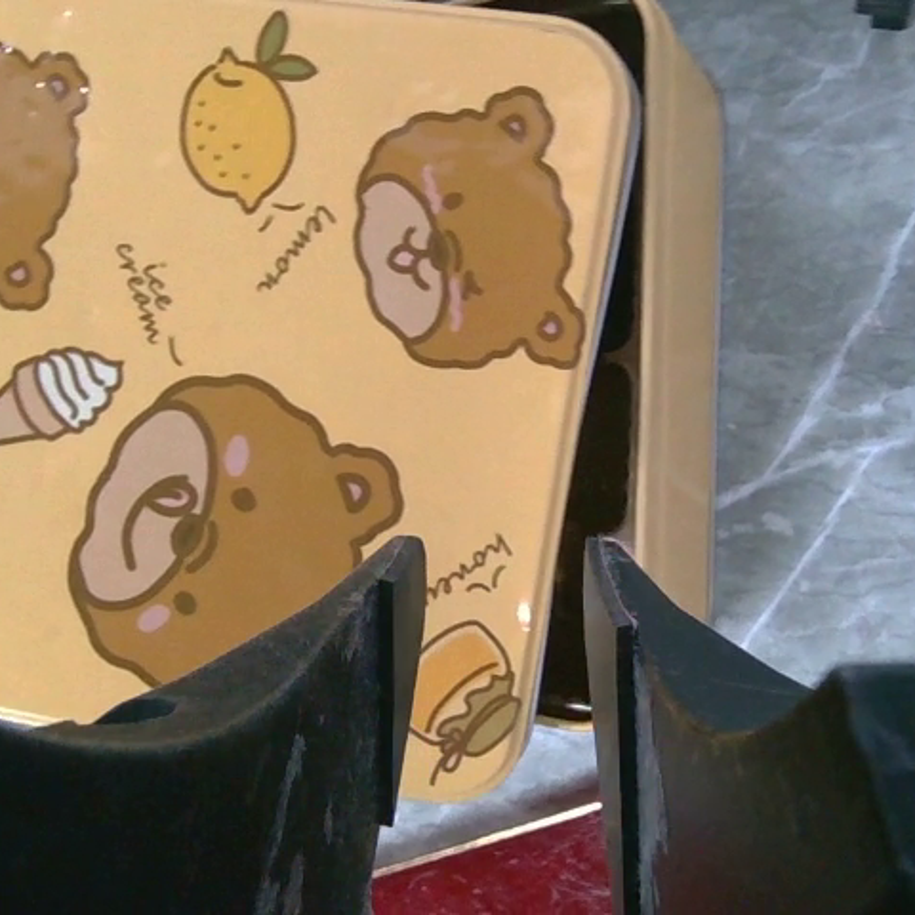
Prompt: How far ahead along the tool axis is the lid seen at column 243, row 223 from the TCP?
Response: 7.9 centimeters

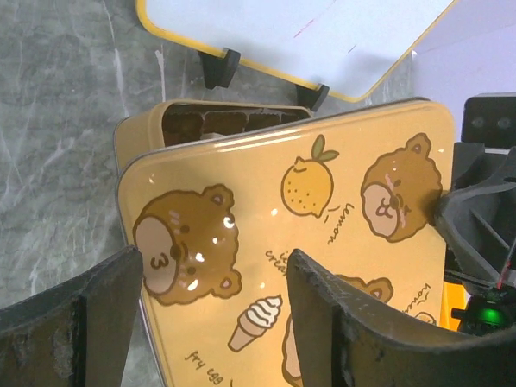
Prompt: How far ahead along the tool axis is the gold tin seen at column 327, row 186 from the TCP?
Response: 5.1 centimeters

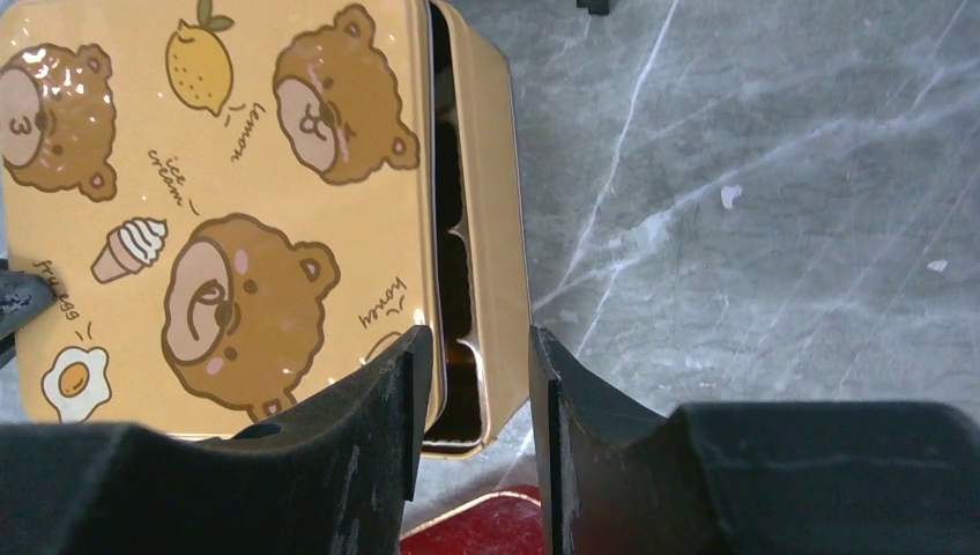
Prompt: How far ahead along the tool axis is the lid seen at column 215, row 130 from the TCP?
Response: 8.8 centimeters

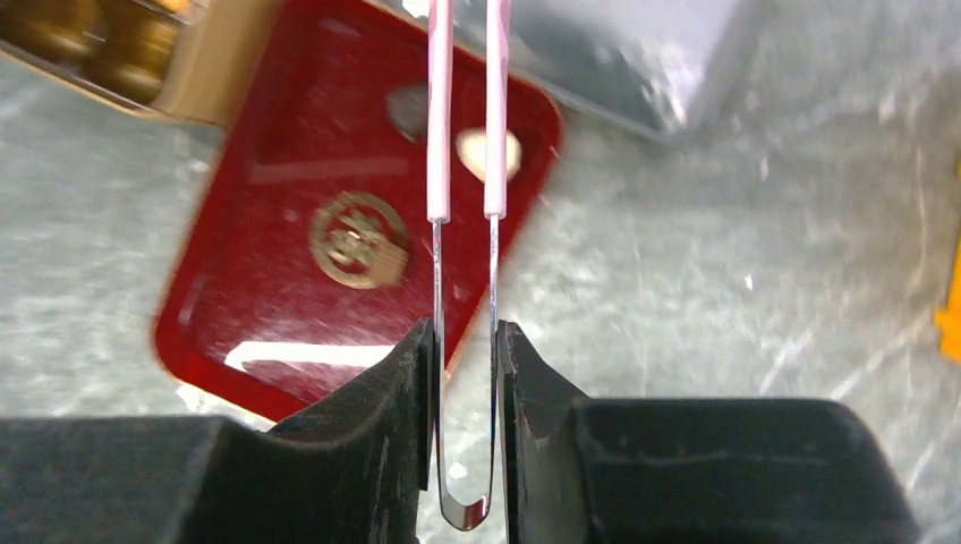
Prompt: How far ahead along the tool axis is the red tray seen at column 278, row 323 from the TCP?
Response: 8.4 centimeters

